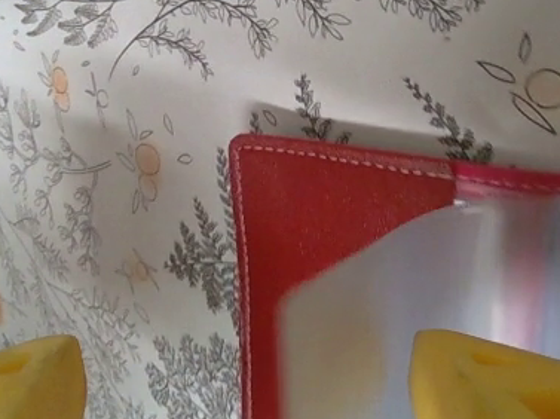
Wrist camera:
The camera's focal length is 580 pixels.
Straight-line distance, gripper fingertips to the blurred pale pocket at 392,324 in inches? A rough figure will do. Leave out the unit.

2

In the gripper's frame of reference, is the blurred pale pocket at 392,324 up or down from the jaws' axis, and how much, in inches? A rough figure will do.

down by 1

